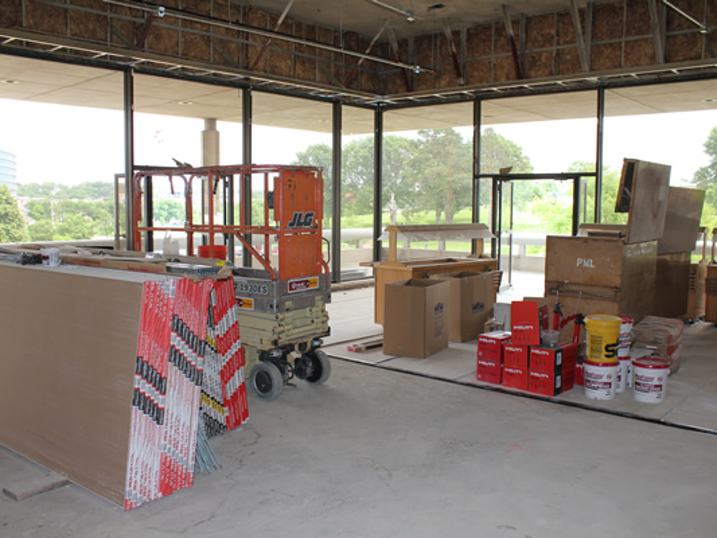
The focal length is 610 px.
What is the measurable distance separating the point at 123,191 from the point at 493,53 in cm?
653

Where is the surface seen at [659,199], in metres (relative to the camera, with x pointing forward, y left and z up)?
(7.39, -3.59, 0.83)

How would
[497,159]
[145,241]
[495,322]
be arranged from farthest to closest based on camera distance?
[497,159] → [145,241] → [495,322]

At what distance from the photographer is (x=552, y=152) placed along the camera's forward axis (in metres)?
10.9

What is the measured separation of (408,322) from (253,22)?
583cm

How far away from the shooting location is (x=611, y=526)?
325 centimetres

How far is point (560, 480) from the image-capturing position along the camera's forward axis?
12.4ft

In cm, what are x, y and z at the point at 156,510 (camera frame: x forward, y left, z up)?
(340, 112, -134)

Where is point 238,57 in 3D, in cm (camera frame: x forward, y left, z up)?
(958, 187, 331)

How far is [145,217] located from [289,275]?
4.14m

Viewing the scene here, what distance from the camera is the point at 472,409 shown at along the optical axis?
510 centimetres

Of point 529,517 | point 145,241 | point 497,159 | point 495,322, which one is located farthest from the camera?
point 497,159

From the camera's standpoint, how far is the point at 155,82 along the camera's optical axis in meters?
9.14

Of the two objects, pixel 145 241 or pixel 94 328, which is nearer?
pixel 94 328

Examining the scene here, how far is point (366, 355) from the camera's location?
6.90 m

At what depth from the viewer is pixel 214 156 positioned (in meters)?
9.99

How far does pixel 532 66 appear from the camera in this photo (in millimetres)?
10308

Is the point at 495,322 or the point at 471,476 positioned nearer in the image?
the point at 471,476

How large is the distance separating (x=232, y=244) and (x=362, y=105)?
4363 mm

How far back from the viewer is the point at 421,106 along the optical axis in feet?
40.4

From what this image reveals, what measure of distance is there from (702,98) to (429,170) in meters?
4.91

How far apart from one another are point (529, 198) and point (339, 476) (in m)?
8.69

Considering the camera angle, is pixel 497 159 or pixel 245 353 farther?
pixel 497 159
